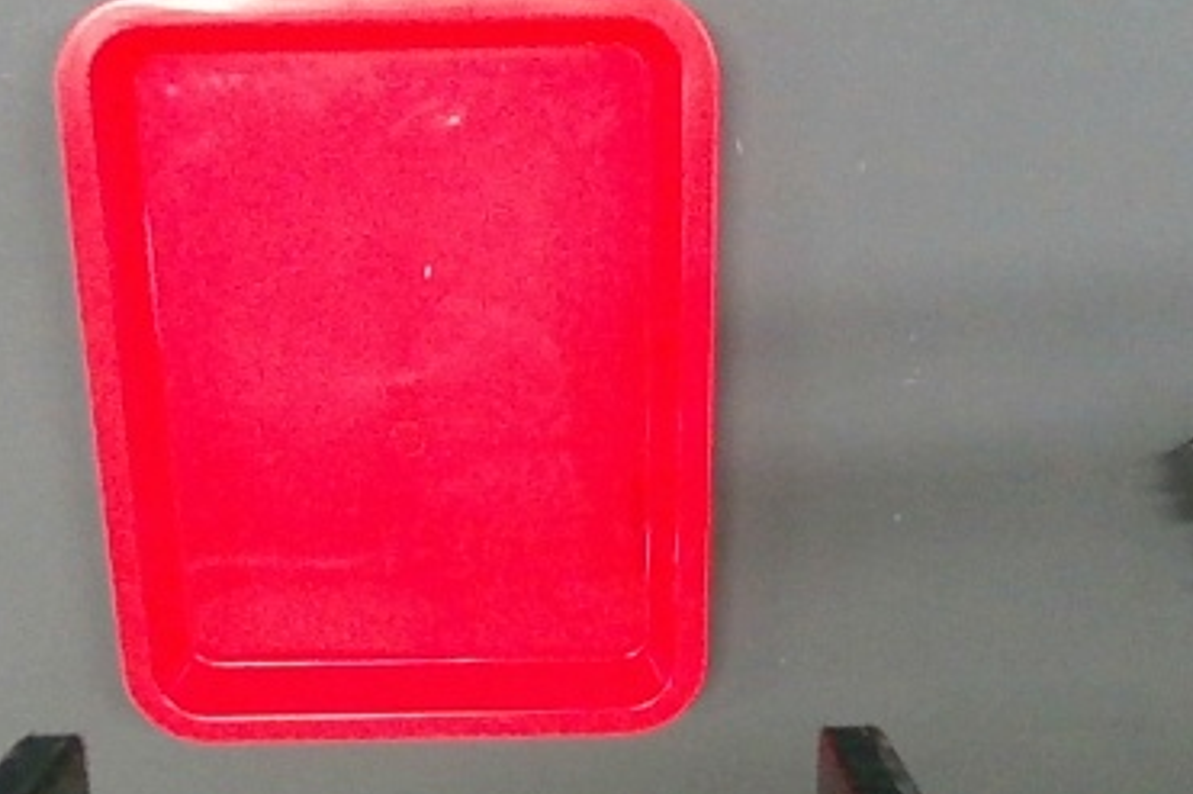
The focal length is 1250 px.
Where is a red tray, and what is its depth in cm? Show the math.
Location: (390, 361)
Edges: (89, 369), (716, 359)
Size in the image = √((716 - 89)² + (369 - 359)²) = 627 px
Physical size ≈ 27.0 cm
Distance from the camera = focal length · physical size / size in the image = 1250 · 27.0 / 627 = 53.8 cm
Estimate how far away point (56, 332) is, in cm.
55.2
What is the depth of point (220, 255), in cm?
54.2
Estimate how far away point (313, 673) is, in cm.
59.3
